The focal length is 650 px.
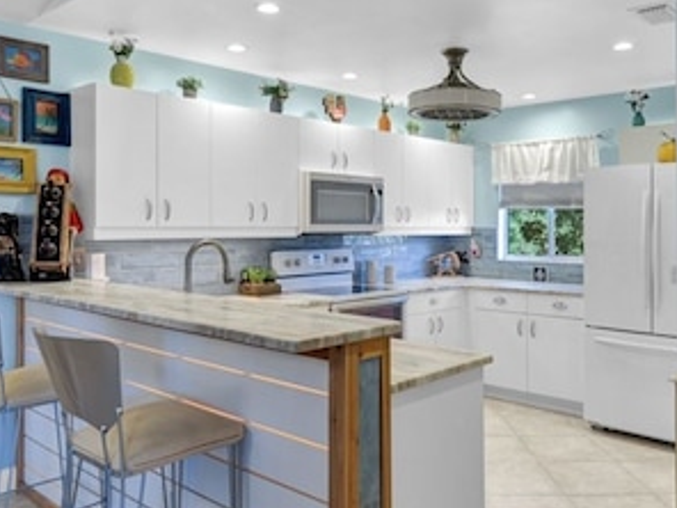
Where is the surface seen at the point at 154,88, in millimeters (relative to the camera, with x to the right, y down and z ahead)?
(-1145, -1045, 4082)

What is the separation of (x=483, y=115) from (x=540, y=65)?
85 centimetres

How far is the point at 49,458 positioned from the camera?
323 centimetres

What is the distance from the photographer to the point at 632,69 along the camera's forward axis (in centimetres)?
426

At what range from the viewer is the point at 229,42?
12.4 feet

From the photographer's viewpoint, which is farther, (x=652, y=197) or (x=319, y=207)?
(x=319, y=207)

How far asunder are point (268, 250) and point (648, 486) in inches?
113

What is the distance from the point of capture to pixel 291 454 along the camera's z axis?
195 cm

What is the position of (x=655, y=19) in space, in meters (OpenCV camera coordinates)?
(1.58, -1.17, 3.10)

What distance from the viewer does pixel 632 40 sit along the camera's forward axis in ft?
11.6

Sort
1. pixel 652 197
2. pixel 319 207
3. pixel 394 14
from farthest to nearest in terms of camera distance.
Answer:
1. pixel 319 207
2. pixel 652 197
3. pixel 394 14

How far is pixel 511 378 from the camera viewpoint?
16.3 ft

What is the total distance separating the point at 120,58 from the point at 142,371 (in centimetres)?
200

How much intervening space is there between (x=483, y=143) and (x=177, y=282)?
3.22m

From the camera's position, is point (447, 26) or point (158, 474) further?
point (447, 26)

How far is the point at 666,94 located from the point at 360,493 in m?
4.33

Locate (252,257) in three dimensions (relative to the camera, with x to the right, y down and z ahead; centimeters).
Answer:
(-61, 2, 473)

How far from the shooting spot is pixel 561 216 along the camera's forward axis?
5.59 m

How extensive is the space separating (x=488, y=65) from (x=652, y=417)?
2441mm

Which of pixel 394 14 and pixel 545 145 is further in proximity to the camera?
pixel 545 145

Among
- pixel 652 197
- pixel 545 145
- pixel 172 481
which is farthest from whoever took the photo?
pixel 545 145

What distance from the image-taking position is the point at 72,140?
3681 millimetres

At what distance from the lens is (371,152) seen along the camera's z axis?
200 inches
